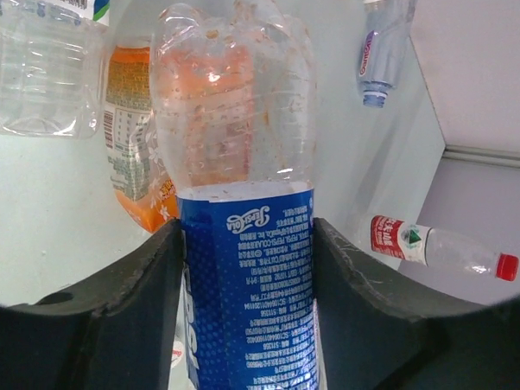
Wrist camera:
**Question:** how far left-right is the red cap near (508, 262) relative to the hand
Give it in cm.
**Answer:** 31.5 centimetres right.

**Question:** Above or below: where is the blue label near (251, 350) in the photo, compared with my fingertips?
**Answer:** Below.

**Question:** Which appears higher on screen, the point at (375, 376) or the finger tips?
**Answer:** The finger tips.

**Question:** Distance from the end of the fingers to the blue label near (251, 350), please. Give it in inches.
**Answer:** 1.8 inches.

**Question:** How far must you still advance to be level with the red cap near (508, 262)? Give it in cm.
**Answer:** 13.1 centimetres.

